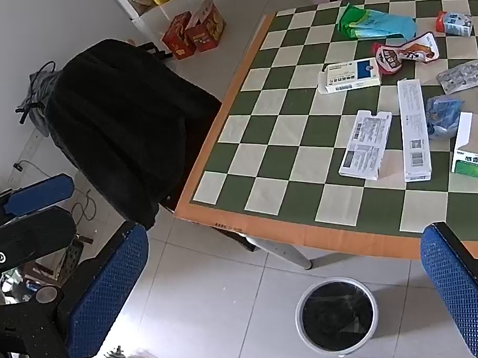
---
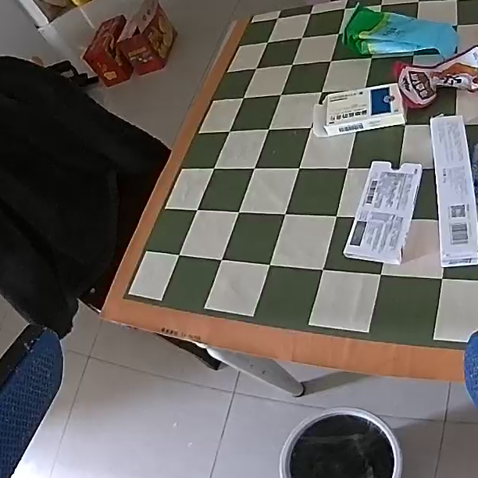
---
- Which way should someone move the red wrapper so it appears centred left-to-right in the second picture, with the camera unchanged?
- Left.
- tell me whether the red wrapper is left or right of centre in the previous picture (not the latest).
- Right.
